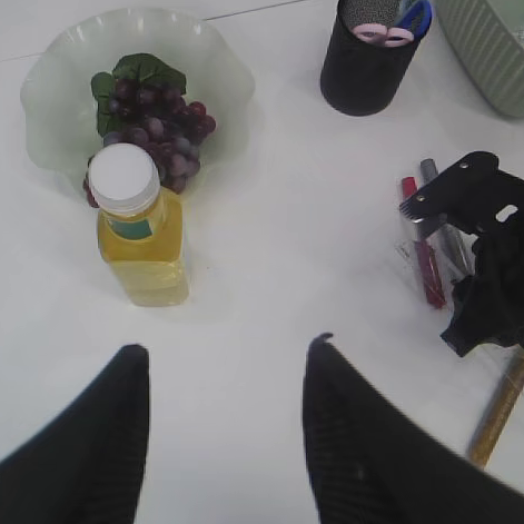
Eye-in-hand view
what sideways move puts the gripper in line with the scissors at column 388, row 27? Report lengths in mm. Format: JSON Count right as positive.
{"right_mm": 145}
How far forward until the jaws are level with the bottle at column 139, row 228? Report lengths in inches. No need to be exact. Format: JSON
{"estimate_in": 9}
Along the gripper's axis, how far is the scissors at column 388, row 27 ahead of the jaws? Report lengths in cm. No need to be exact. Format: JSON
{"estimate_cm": 42}
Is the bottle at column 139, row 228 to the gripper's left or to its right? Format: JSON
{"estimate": "left"}
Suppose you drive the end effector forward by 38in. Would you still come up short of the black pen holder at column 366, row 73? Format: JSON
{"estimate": false}
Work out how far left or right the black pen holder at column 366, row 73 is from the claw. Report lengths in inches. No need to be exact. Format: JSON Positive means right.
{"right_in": 5}
